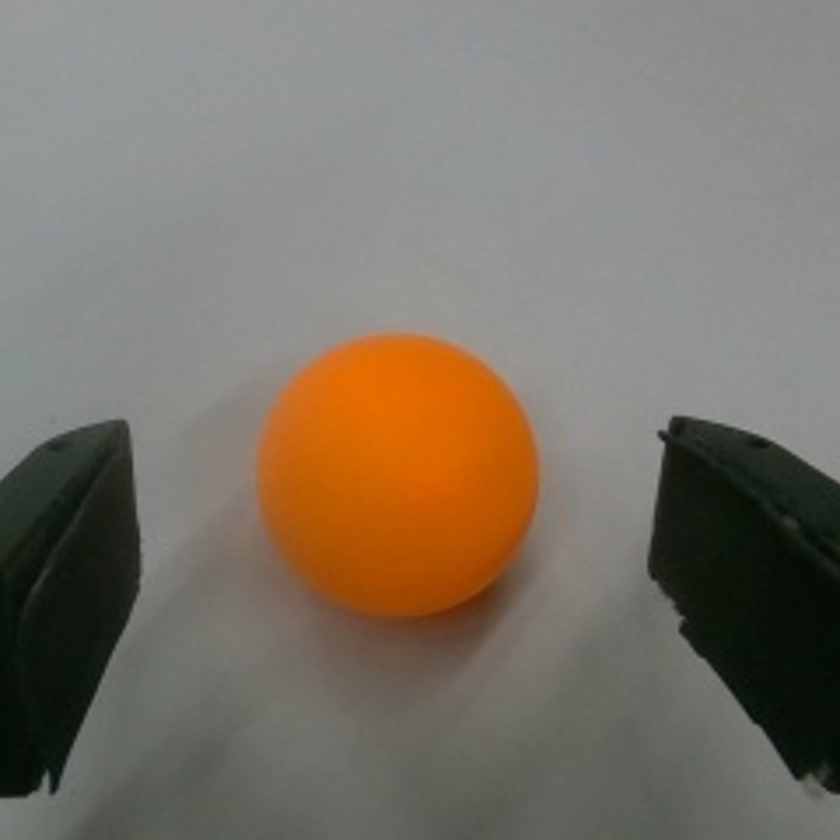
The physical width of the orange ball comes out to 0.037 metres.
